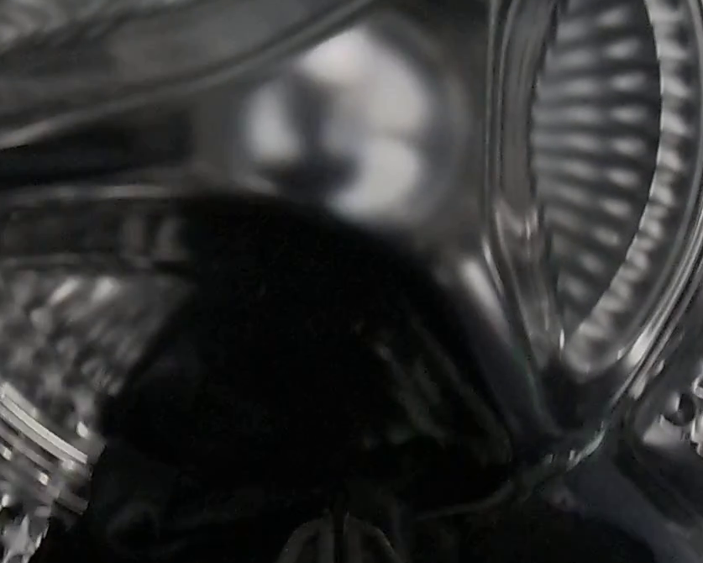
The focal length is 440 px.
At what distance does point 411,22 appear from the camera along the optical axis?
5.81 inches

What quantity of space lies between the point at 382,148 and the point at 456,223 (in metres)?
0.04

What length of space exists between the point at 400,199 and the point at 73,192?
13.4cm

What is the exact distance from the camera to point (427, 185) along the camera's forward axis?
171mm

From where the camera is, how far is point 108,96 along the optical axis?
0.14m

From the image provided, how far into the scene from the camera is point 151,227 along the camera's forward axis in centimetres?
17.0

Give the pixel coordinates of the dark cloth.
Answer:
(262, 403)

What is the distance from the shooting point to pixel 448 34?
0.15 m

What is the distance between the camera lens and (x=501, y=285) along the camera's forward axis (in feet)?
0.64

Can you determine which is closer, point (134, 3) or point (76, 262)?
point (134, 3)

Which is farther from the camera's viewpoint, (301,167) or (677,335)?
(677,335)

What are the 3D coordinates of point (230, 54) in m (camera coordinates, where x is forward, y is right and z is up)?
(0.142, -0.042, 0.081)

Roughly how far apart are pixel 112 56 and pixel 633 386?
1.064 ft

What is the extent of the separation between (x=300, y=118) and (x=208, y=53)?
41 millimetres

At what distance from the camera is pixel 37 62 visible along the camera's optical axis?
0.14m

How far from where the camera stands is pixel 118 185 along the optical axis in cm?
15.8

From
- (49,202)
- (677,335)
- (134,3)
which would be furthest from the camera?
(677,335)

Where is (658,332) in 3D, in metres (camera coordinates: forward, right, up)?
(0.235, 0.188, -0.030)
